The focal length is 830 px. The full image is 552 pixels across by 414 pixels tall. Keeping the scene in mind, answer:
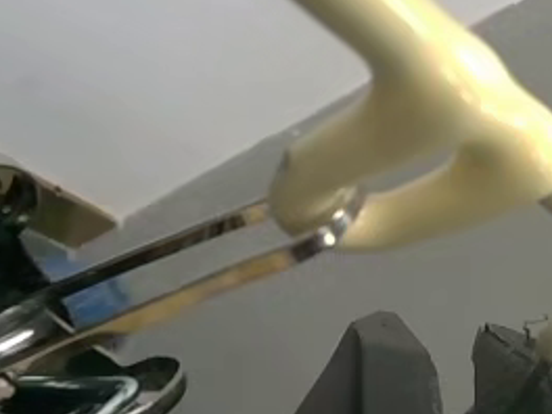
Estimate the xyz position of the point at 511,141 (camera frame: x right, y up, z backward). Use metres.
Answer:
(0.021, 0.006, -0.071)

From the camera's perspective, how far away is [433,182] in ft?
0.26

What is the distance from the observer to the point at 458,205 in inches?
3.01

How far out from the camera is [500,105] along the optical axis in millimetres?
71

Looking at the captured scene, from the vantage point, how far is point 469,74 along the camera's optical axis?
0.07 meters

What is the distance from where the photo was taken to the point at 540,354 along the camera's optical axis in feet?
0.28

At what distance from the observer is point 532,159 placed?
0.237ft

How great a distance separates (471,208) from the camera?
0.08 meters

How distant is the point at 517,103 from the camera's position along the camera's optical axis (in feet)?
0.23

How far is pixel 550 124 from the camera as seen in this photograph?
74 mm
